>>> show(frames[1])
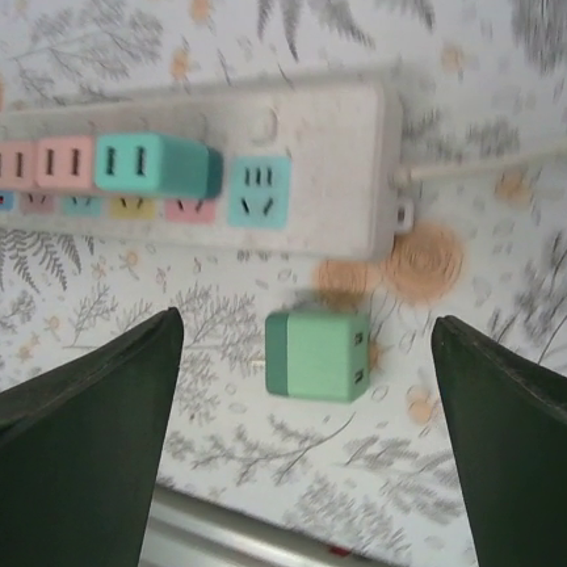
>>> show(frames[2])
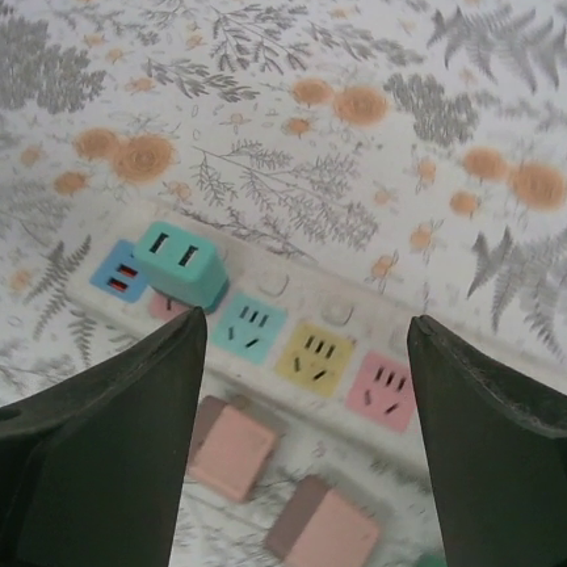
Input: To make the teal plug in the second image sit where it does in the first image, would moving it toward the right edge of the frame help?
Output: Yes
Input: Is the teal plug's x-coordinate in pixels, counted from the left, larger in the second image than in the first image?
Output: No
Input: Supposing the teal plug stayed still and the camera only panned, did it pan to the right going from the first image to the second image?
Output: Yes
